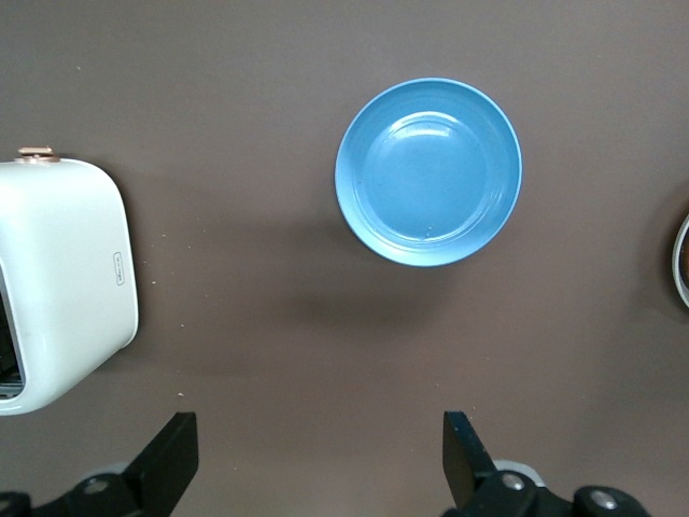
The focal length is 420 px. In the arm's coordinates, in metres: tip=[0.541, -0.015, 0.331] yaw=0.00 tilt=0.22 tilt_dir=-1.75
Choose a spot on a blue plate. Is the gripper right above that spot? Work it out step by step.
Blue plate: pixel (429, 164)
Going straight down, the gripper lands at: (349, 228)
Error right in the image ≈ 0.089 m
Error up in the image ≈ 0.072 m
Image right, in the arm's axes = (cos(yaw), sin(yaw)) = (cos(0.00), sin(0.00)) = (1.000, 0.000)
Image up, in the arm's axes = (-sin(yaw), cos(yaw)) = (0.000, 1.000)
Move = error right × image right + error up × image up = 0.089 × (1.000, 0.000) + 0.072 × (0.000, 1.000) = (0.089, 0.072) m
New position = tip + move = (0.541, -0.015) + (0.089, 0.072) = (0.630, 0.057) m
Distance to move = √(0.089² + 0.072²) = 0.114 m
Lined up (within 0.02 m)? 0.114 ≥ 0.02, so no
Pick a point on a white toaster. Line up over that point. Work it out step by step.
White toaster: pixel (68, 288)
Going straight down, the gripper lands at: (349, 228)
Error right in the image ≈ -0.258 m
Error up in the image ≈ -0.025 m
Image right, in the arm's axes = (cos(yaw), sin(yaw)) = (cos(0.00), sin(0.00)) = (1.000, 0.000)
Image up, in the arm's axes = (-sin(yaw), cos(yaw)) = (0.000, 1.000)
Move = error right × image right + error up × image up = -0.258 × (1.000, 0.000) + (-0.025) × (0.000, 1.000) = (-0.258, -0.025) m
New position = tip + move = (0.541, -0.015) + (-0.258, -0.025) = (0.283, -0.040) m
Distance to move = √((-0.258)² + (-0.025)²) = 0.259 m
Already lined up (within 0.02 m)? 0.259 ≥ 0.02, so no
